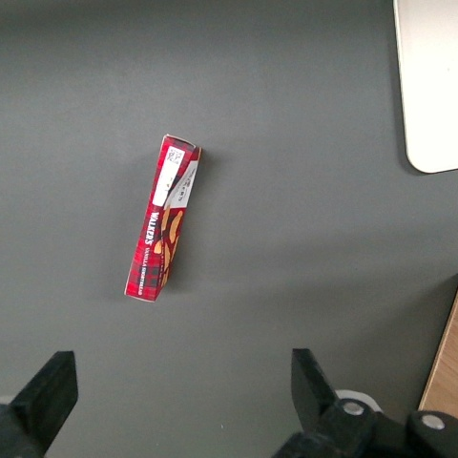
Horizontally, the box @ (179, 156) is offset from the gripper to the left.
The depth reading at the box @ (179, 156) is forty-four centimetres.
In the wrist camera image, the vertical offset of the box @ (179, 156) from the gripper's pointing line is ten centimetres up.
